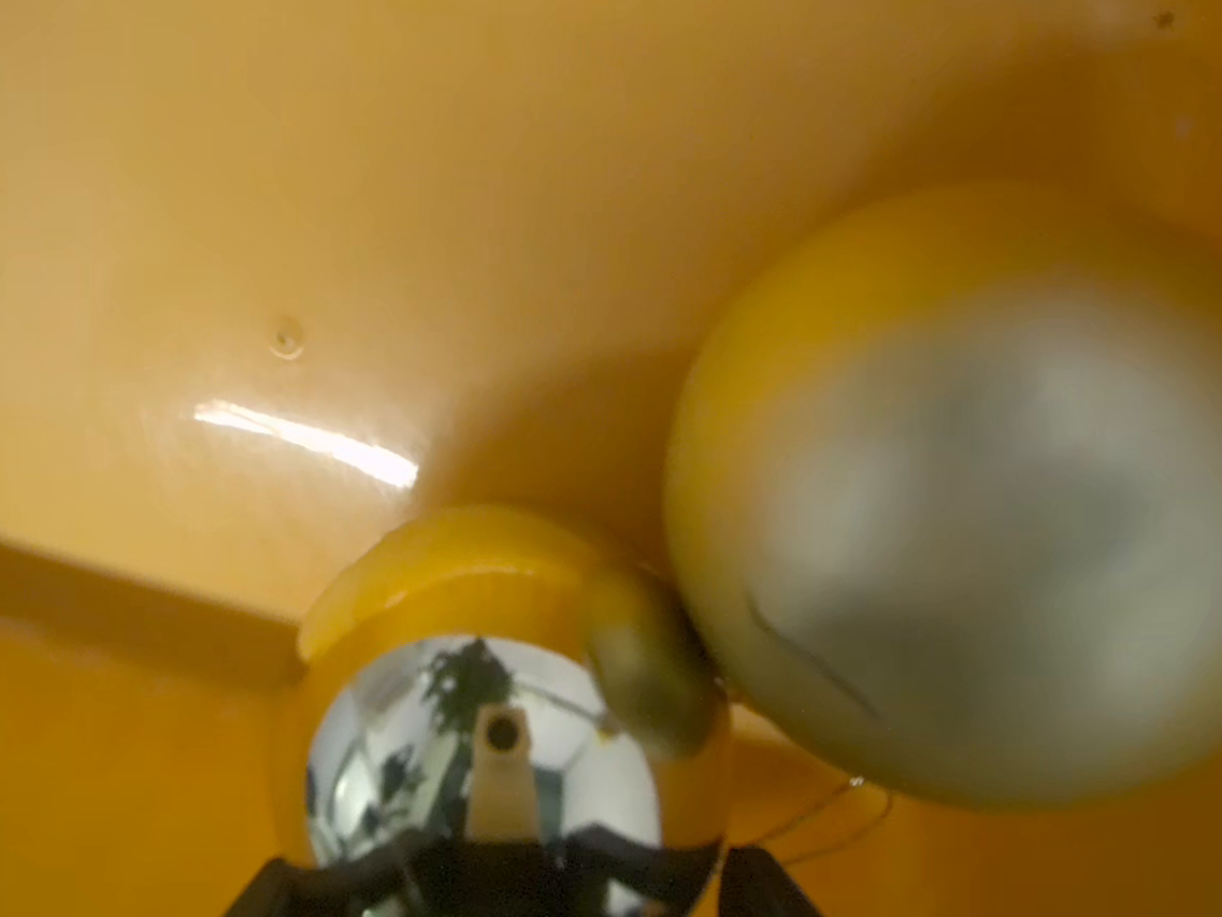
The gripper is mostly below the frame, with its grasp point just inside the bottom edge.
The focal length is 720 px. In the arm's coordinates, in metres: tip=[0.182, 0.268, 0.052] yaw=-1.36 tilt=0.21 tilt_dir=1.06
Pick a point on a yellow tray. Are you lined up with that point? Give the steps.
Yellow tray: pixel (48, 186)
Spot straight below the gripper: (545, 722)
Error right in the image: about -0.077 m
Error up in the image: about 0.084 m
Image right, in the arm's axes = (cos(yaw), sin(yaw)) = (cos(-1.36), sin(-1.36)) = (0.209, -0.978)
Image up, in the arm's axes = (-sin(yaw), cos(yaw)) = (0.978, 0.209)
Move = error right * image right + error up * image up = -0.077 * (0.209, -0.978) + 0.084 * (0.978, 0.209) = (0.066, 0.093) m
Goal = tip + move = (0.182, 0.268) + (0.066, 0.093) = (0.248, 0.361) m
Length of the move = sqrt(0.066^2 + 0.093^2) = 0.114 m
Lined up (within 0.02 m)? 0.114 >= 0.02, so no
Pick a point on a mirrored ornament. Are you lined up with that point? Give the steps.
Mirrored ornament: pixel (498, 800)
Spot straight below the gripper: (545, 722)
Error right in the image: about 0.001 m
Error up in the image: about 0.026 m (measured in the arm's xy plane; from this camera angle, the point appears below the landing spot)
Image right, in the arm's axes = (cos(yaw), sin(yaw)) = (cos(-1.36), sin(-1.36)) = (0.209, -0.978)
Image up, in the arm's axes = (-sin(yaw), cos(yaw)) = (0.978, 0.209)
Move = error right * image right + error up * image up = 0.001 * (0.209, -0.978) + 0.026 * (0.978, 0.209) = (0.026, 0.004) m
Goal = tip + move = (0.182, 0.268) + (0.026, 0.004) = (0.208, 0.272) m
Length of the move = sqrt(0.026^2 + 0.004^2) = 0.026 m
Lined up (within 0.02 m)? 0.026 >= 0.02, so no
